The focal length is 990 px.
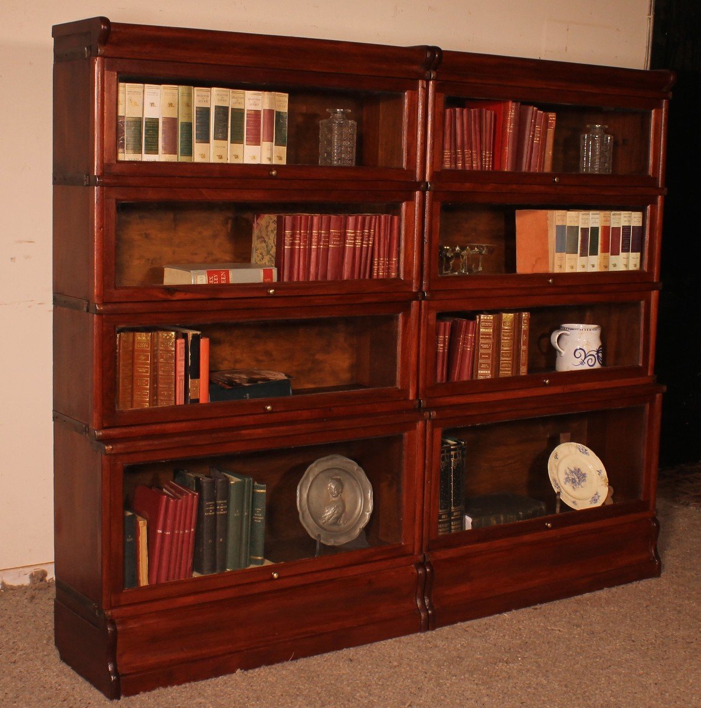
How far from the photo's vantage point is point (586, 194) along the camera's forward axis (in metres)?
3.31

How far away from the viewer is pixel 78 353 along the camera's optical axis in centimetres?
263

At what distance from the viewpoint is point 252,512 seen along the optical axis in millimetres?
2893

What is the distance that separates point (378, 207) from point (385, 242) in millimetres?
104

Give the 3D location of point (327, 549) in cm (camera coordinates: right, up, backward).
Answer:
(-7, -59, -298)

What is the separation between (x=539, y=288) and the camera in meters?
3.26

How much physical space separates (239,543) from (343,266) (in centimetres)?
86

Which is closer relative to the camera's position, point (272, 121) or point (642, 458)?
point (272, 121)

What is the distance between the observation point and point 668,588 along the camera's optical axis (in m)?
3.49

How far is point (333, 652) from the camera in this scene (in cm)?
292

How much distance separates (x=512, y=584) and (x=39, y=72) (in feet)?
7.22

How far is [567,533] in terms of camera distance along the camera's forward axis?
134 inches

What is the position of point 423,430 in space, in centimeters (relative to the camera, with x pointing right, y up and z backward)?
(22, -24, -305)

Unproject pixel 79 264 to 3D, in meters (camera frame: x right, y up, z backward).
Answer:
(-0.71, 0.23, -2.60)

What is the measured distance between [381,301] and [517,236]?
62 cm

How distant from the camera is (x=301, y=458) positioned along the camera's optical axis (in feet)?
9.68

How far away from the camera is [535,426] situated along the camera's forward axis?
347cm

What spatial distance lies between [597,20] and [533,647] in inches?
95.9

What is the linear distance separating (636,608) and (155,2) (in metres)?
2.50

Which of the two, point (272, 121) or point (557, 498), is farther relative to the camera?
point (557, 498)

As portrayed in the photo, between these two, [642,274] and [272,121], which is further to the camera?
[642,274]
